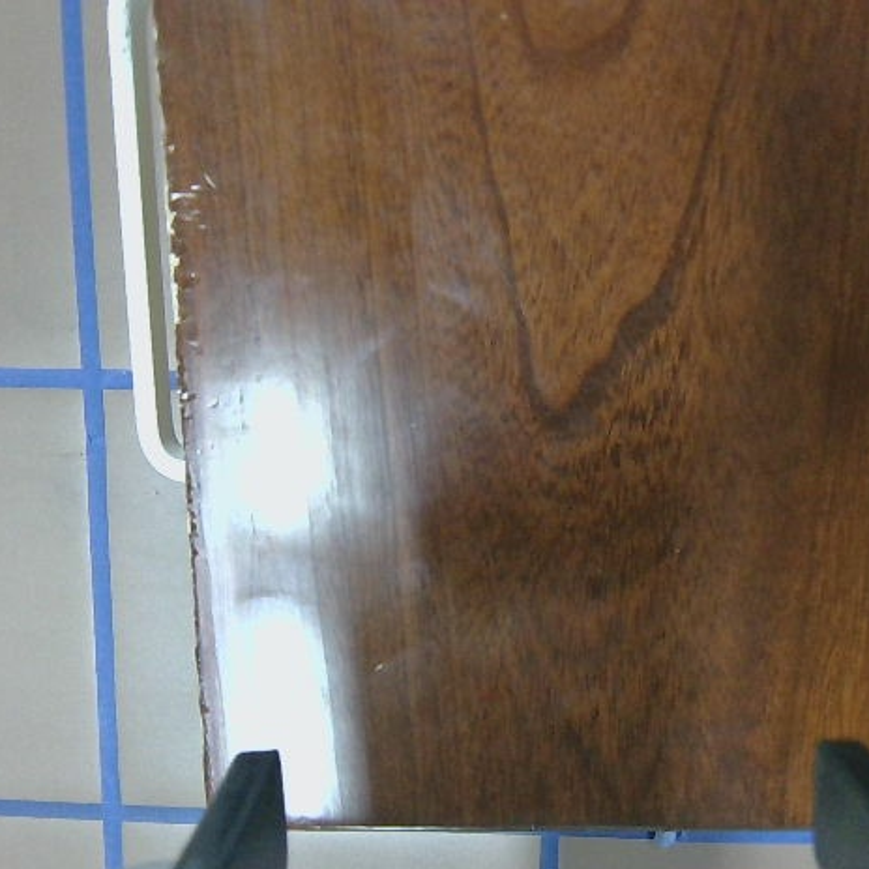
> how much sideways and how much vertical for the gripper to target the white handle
4.8 inches left and 2.8 inches up
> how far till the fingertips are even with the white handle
5.2 inches
